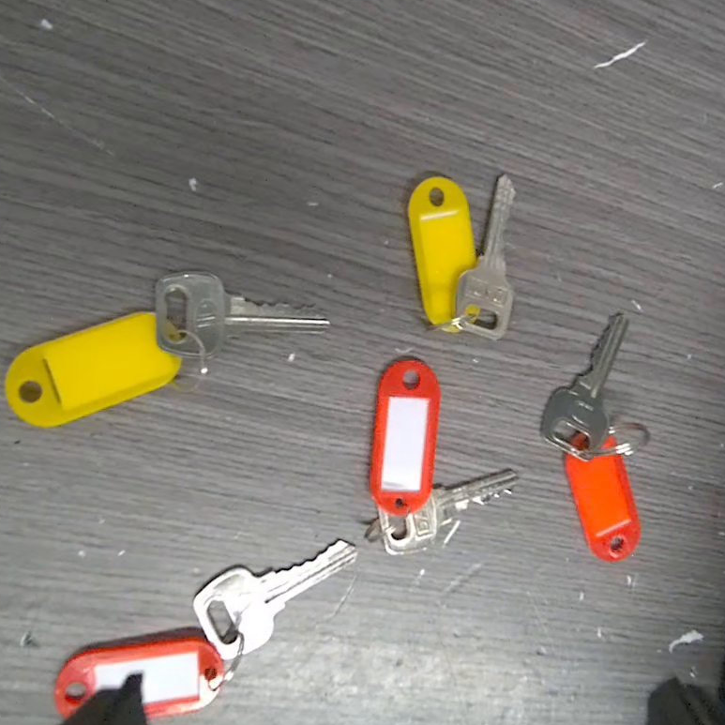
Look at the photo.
The yellow-tagged key at pixel (102, 365) measures 2.2 centimetres across.
The distance between the camera and the red-tagged key at pixel (409, 397) comes out to 21.2 centimetres.
